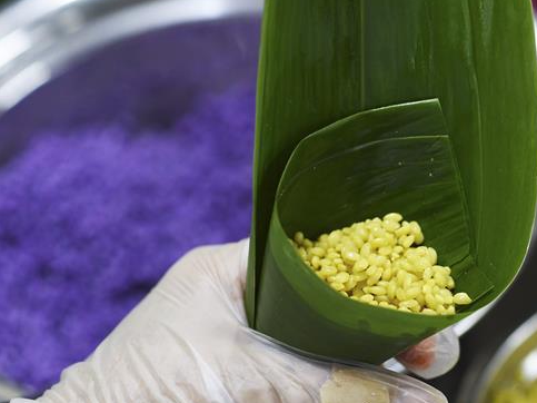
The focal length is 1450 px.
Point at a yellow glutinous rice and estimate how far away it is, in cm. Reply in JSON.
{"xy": [383, 266], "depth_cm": 45.9}
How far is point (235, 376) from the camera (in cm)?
47.0
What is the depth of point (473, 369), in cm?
57.4
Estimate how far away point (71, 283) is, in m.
0.600
